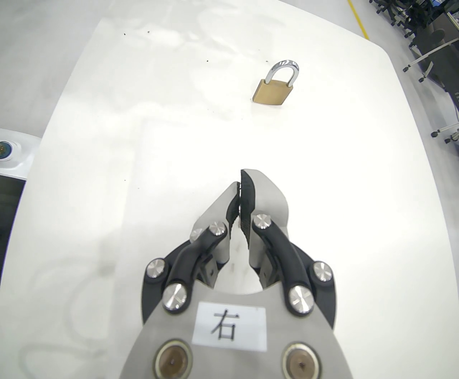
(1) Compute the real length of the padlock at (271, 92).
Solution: 2.3 in
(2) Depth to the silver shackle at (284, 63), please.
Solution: 7.4 in
